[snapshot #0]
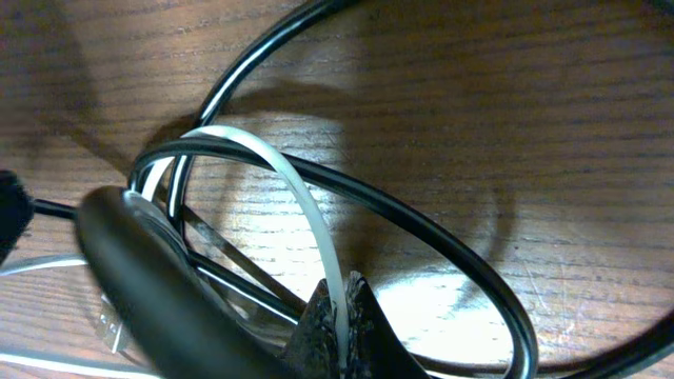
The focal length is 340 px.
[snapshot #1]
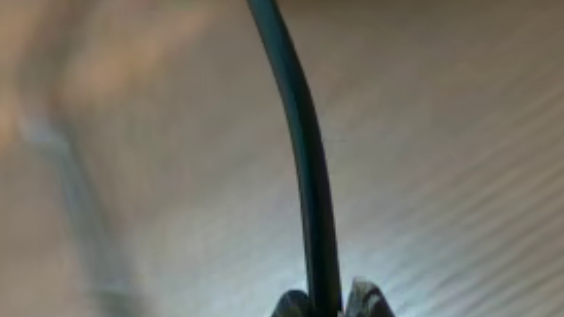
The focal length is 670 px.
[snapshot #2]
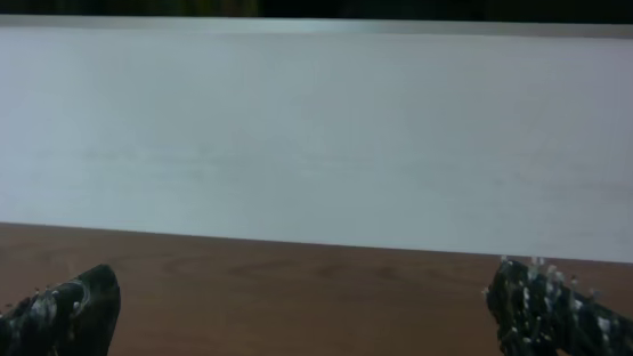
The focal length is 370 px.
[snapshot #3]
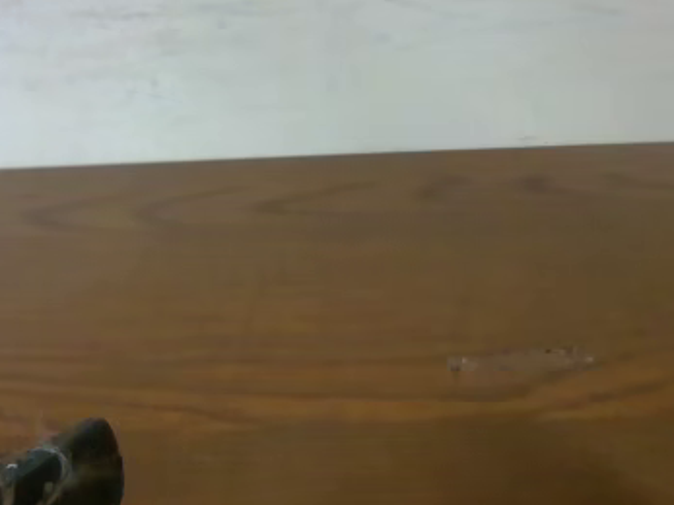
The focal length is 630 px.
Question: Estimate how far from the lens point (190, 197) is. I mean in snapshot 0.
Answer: 10.6 centimeters.

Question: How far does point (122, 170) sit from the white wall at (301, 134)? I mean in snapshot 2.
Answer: 32.3 centimeters.

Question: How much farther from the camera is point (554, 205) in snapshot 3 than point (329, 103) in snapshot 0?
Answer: 41.4 centimeters.

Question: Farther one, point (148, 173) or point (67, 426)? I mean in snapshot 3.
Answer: Point (148, 173).

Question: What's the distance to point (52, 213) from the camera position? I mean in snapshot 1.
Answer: 23.2 centimeters.

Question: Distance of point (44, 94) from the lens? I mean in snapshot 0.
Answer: 10.6 centimeters.

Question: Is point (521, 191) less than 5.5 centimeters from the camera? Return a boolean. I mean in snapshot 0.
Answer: False

